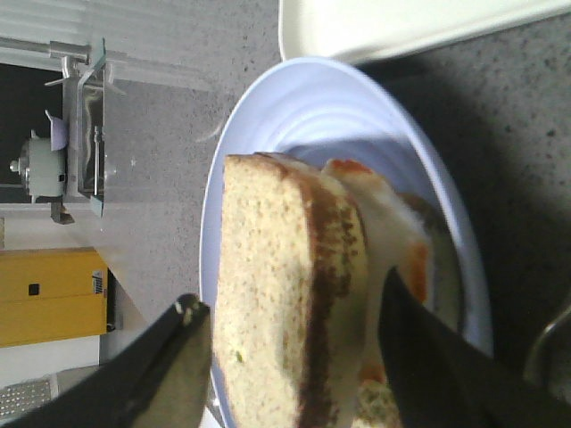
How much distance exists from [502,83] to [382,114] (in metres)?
0.048

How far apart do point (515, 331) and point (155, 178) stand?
0.470 m

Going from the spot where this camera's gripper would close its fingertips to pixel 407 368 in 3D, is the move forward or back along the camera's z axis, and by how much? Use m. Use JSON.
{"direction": "back", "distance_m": 0.021}

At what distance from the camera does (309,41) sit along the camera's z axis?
0.236 m

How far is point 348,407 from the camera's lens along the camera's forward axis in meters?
0.125

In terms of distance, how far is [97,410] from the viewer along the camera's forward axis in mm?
66

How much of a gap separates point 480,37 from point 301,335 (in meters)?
0.116

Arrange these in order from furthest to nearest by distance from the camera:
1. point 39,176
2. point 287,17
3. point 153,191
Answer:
point 39,176 → point 153,191 → point 287,17

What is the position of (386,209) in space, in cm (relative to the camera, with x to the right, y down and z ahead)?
(3.5, 0.2, 14.7)

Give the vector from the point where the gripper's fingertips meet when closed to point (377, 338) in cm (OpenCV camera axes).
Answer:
(2.5, 0.8, 1.4)

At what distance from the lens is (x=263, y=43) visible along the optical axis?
0.293 metres

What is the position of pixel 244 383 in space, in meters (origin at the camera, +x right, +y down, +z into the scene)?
(-0.014, 0.066, 0.163)

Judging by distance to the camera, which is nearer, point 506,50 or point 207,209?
point 506,50

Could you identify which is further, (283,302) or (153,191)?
(153,191)

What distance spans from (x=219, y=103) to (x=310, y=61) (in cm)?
18.8

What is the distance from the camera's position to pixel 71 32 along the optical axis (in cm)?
131.1

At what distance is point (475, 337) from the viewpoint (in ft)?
0.401

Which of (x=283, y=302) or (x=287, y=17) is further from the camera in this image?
(x=287, y=17)

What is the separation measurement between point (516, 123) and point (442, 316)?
65 millimetres

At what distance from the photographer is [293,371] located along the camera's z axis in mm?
127

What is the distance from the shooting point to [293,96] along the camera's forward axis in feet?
0.728

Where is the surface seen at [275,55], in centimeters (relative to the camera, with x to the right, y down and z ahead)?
(-0.5, -9.4, 27.9)

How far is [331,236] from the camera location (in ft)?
0.421

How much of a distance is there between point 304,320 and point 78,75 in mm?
1177

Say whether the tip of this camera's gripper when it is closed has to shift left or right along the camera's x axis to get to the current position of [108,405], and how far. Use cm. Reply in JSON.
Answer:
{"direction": "left", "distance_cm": 3.0}

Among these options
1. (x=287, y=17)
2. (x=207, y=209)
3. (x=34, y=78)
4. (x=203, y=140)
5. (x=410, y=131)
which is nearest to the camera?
(x=410, y=131)

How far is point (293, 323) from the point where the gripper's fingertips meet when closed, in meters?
0.013
